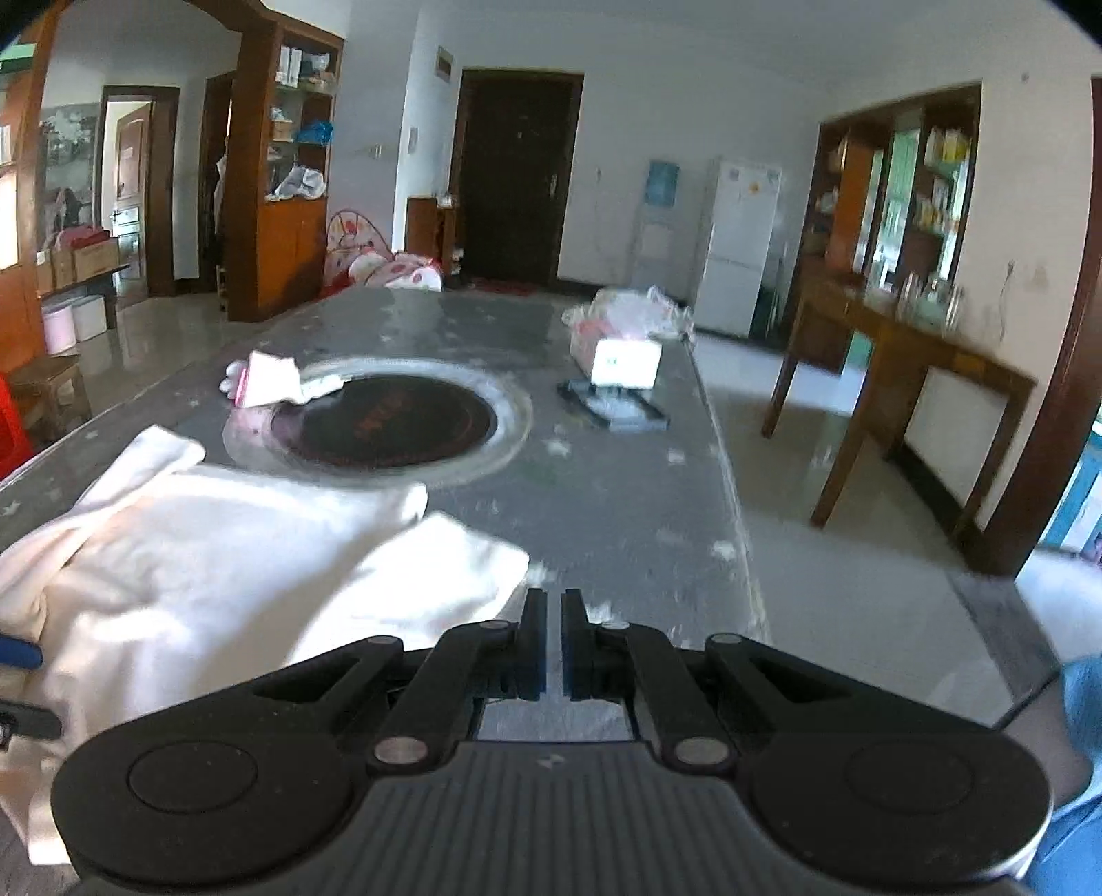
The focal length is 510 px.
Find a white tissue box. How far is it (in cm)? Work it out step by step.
Position in the image: (606, 359)
Edge pixels: (604, 385), (620, 337)
Size in the image = √((620 − 604)² + (385 − 337)²) = 51 px
Real size ≈ 6.2 cm
Distance = focal length × real size / size in the image = 510 × 6.2 / 51 = 62.0 cm
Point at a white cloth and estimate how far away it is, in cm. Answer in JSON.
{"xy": [185, 579], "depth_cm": 25.8}
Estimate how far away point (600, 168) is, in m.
3.78
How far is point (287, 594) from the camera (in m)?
0.27
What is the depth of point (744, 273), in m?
3.58
